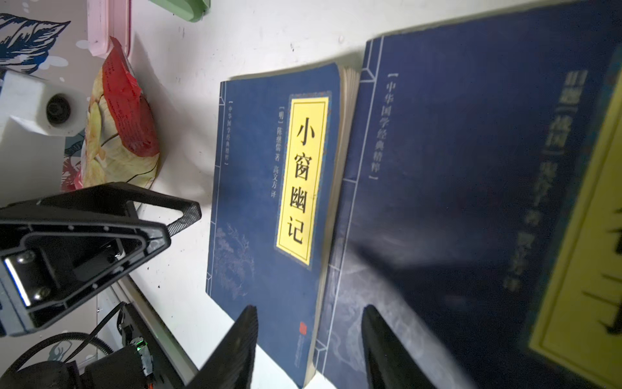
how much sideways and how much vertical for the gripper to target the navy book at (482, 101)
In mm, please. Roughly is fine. 68 millimeters to the right and 78 millimeters up.
